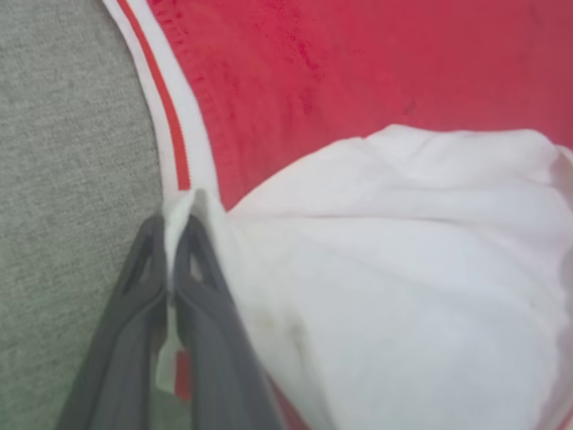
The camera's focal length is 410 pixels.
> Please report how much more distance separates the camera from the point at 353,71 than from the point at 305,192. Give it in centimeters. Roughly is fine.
3 cm
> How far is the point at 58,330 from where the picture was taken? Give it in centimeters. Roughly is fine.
9 cm
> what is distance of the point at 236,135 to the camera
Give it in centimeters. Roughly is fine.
13 cm
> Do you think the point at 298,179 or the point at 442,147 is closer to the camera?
the point at 298,179
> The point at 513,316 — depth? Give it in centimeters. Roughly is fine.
15 cm
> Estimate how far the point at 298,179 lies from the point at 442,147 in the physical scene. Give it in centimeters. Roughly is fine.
6 cm
